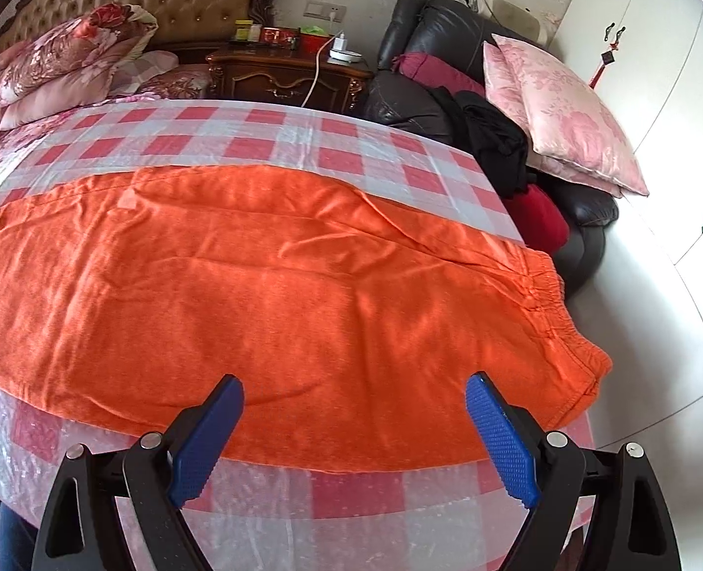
Find the distance between the wooden nightstand @ (282, 73) and pixel (595, 233). Use cm.
Answer: 121.1
What's the distance from my viewpoint to the wooden nightstand @ (282, 73) (cm)?
Answer: 83.6
Does the camera see pixel (579, 339) from a shorter distance than pixel (243, 118)?
Answer: yes
How far is pixel (369, 138) from where the picture was taken (cm)?
Answer: 43.6
what is distance of pixel (430, 164) to the camera
Use cm.
Answer: 43.4
How distant is pixel (579, 339) from pixel (243, 118) (cm)?
Answer: 51.6
